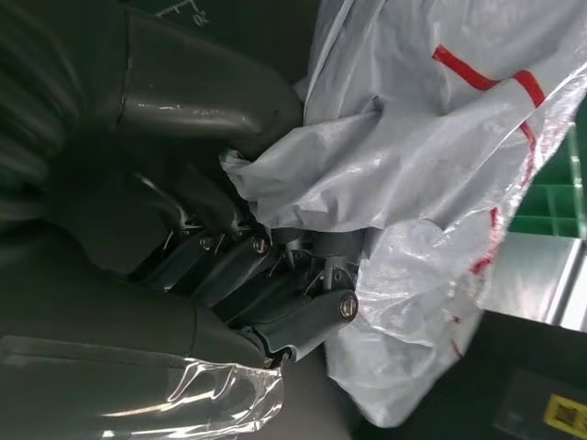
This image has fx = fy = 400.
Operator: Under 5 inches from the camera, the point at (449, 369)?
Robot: No.
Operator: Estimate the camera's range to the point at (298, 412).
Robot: 9.5 inches.
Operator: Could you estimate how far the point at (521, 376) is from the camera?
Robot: 9.7 inches.
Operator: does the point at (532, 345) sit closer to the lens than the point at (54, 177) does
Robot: No.
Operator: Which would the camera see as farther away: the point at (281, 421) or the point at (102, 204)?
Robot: The point at (281, 421).
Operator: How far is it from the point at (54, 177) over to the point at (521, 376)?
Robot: 11.1 inches.
